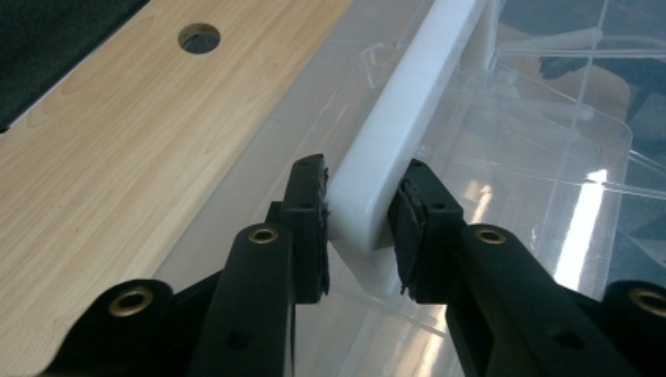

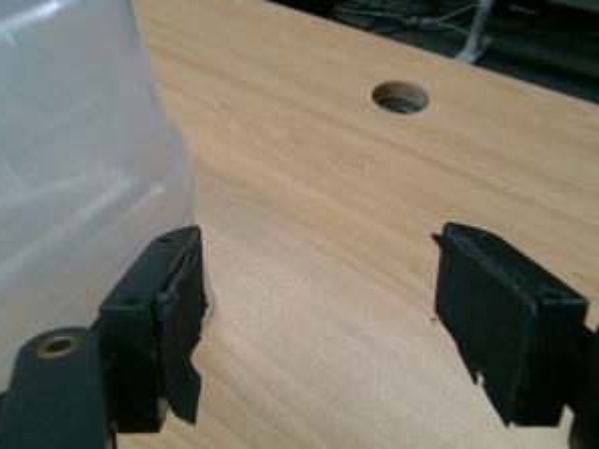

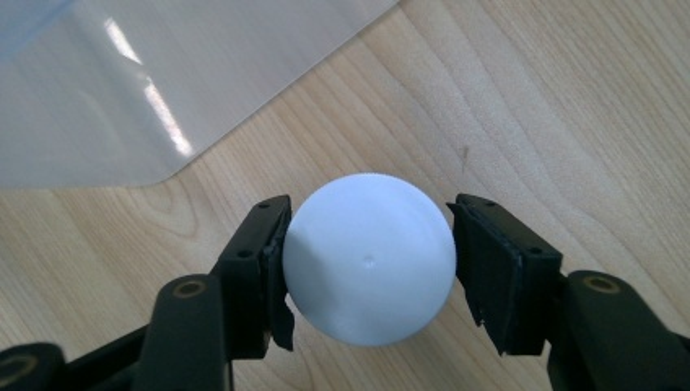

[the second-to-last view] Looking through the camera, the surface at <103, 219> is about 14.5 cm away.
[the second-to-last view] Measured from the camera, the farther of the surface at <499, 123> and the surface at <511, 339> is the surface at <499, 123>.
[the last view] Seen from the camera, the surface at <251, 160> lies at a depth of 13.6 cm.
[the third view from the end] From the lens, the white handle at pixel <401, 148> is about 10.1 cm away.
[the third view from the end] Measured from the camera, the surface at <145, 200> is 33.2 cm away.
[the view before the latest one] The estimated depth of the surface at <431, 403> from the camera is 22.0 cm.
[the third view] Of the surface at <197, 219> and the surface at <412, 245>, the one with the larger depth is the surface at <197, 219>.
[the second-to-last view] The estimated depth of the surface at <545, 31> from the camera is 175.0 cm.
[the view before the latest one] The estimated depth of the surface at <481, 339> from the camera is 8.3 cm.
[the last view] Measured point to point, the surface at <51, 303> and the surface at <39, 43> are 10.4 cm apart.
